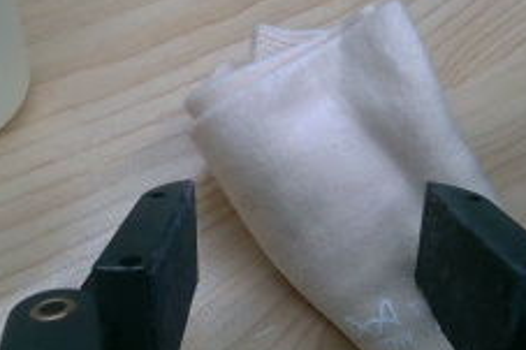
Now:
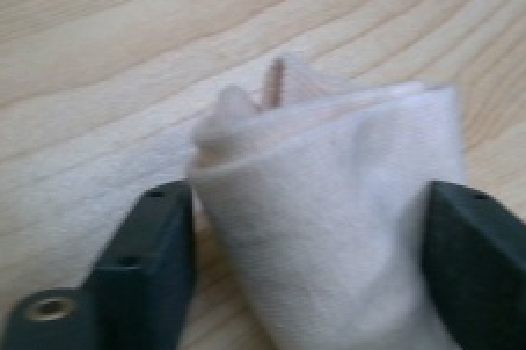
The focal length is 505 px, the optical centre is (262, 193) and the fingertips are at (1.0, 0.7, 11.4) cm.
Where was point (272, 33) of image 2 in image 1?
[262, 19]
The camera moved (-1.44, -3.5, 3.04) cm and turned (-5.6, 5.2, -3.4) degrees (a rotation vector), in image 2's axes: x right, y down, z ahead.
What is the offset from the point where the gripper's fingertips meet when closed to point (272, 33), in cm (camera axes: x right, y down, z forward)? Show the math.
Match in image 1: (262, 19)
Lens distortion: small
Corrected for the turn = (262, 19) rotated by (5.6, -5.2, 3.4) degrees = (227, -40)
Shift in y = -40 − 33 = -73 px
Pixels from centre = -40 − 193 = -233 px
Depth = (focal length × move down − pixels from centre × move ahead) / shift = (505 × (-3.5) − (-233) × 3.04) / (-73) = (-1767.5 − (-708.32)) / (-73) = -1059.18 / (-73) = 14.5 cm
Right of the camera = (x − centre x) × depth / focal length = (272 − 262) × 14.5 / 505 = 0.3 cm
Down from the camera = (y − centre y) × depth / focal length = (33 − 193) × 14.5 / 505 = -4.6 cm
Offset = (right, down, depth) − fingertips = (0.3, -4.6, 14.5) − (1.0, 0.7, 11.4) = (-0.7, -5.3, 3.1) cm
Would closing now pinch that exact spot? no
